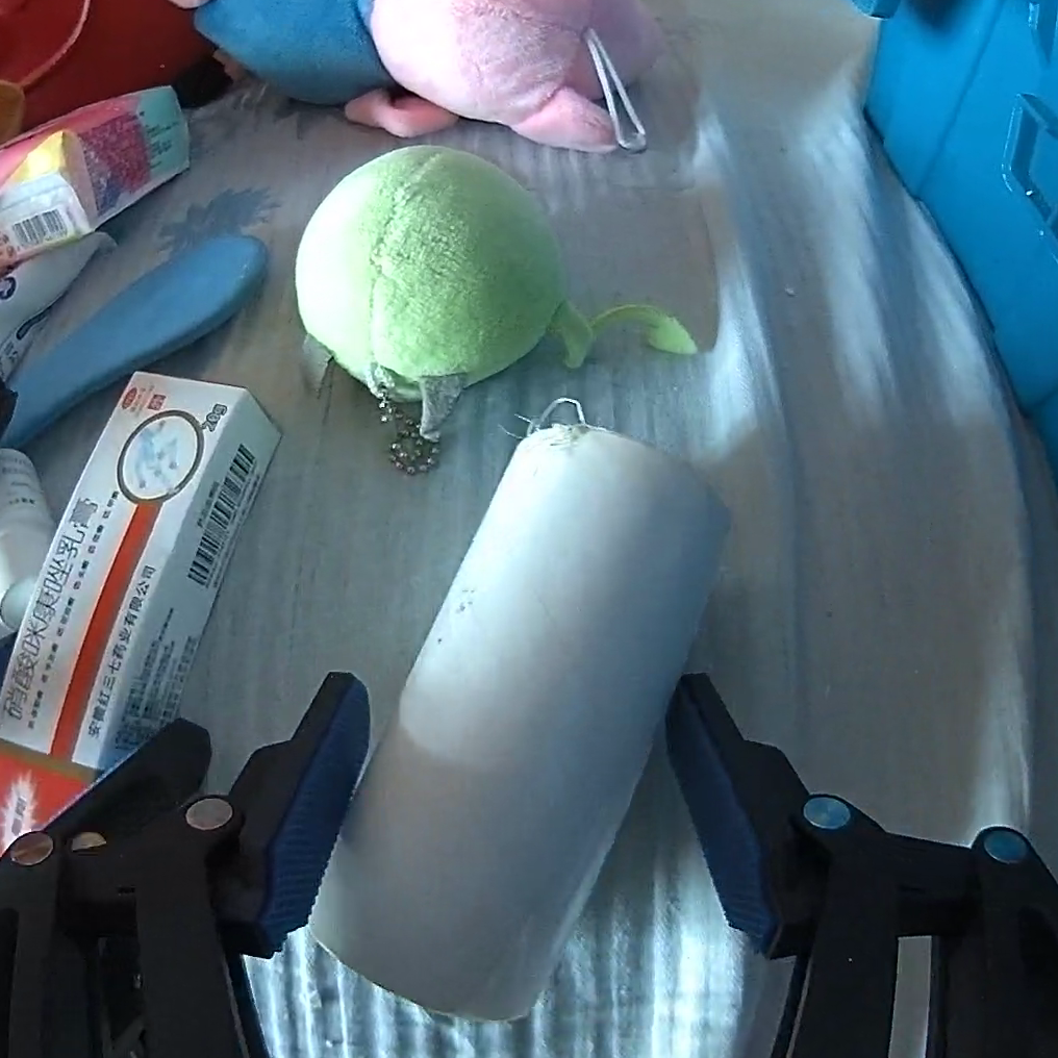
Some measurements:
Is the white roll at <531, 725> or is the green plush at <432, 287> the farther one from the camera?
The green plush lies farther out.

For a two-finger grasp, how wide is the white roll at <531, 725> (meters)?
roughly 0.041 meters

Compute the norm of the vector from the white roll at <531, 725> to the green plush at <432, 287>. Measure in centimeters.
My estimate is 8.8 centimeters.

